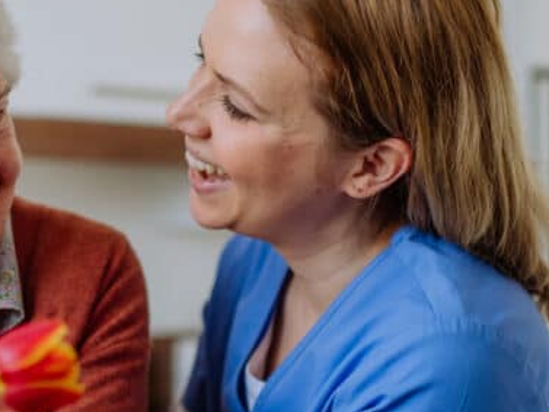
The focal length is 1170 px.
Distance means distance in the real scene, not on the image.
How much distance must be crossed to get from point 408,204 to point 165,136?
1522 millimetres

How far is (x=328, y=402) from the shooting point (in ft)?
3.68

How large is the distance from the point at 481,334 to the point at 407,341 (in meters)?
0.07

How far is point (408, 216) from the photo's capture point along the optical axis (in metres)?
1.26

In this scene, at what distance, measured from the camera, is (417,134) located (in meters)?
1.21

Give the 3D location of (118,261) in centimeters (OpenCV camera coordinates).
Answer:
(-16, 6, 119)

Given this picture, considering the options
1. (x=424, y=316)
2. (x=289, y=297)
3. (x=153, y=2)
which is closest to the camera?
(x=424, y=316)

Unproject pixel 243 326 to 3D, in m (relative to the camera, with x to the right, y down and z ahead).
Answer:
(-0.04, 0.14, 1.35)

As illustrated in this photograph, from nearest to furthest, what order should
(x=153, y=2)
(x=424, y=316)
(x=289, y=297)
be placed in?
(x=424, y=316) → (x=289, y=297) → (x=153, y=2)

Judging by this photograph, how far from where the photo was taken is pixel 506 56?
128cm

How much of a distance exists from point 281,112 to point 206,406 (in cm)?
41

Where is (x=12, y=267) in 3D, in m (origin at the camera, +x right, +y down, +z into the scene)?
(-0.26, 0.06, 1.14)

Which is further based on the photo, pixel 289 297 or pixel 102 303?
pixel 289 297

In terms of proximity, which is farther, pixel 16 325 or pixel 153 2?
pixel 153 2

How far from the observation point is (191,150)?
128 centimetres

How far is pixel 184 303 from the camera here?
314cm

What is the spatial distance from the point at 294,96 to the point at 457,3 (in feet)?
0.61

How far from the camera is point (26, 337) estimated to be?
578 millimetres

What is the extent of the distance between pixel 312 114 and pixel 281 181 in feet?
0.25

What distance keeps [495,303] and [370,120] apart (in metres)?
0.23

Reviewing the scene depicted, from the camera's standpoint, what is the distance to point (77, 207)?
3001 millimetres

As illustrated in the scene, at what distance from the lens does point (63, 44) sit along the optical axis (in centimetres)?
248

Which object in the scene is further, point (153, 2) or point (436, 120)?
point (153, 2)
